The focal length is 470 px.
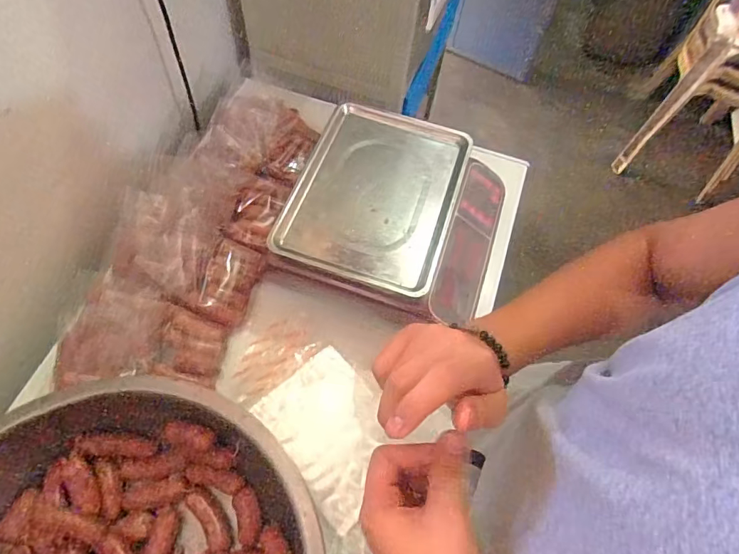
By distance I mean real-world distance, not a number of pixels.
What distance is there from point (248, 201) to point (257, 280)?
5.33 inches

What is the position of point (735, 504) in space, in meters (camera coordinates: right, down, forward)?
(0.149, 0.092, 0.192)

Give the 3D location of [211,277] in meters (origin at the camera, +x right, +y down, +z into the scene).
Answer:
(-0.236, 0.001, 0.707)

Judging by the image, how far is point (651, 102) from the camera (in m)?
2.086

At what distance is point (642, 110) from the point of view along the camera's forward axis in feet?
6.969

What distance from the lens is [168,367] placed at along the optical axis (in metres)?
0.649

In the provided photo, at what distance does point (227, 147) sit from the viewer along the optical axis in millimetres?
797

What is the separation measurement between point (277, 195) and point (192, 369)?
319 millimetres

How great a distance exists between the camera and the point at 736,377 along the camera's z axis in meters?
0.222

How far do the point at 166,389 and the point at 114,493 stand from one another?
0.161 m

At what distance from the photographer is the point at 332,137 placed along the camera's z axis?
2.546 feet

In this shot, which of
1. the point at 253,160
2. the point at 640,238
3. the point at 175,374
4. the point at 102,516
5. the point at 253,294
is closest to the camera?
the point at 640,238

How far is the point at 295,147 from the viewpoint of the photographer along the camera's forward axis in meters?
0.854

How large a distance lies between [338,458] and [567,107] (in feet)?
6.784

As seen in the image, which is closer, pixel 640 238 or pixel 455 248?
pixel 640 238

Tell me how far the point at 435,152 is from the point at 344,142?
14.9 cm

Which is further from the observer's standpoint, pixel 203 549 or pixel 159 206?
pixel 159 206

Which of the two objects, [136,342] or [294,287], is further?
[294,287]

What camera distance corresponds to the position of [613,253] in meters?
0.470

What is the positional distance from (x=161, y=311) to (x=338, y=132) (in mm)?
393

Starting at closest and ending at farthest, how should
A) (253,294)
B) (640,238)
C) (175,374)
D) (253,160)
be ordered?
(640,238) < (175,374) < (253,294) < (253,160)

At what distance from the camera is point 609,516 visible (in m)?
0.248

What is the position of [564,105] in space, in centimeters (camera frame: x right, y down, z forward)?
(89.8, -79.3, 218.1)
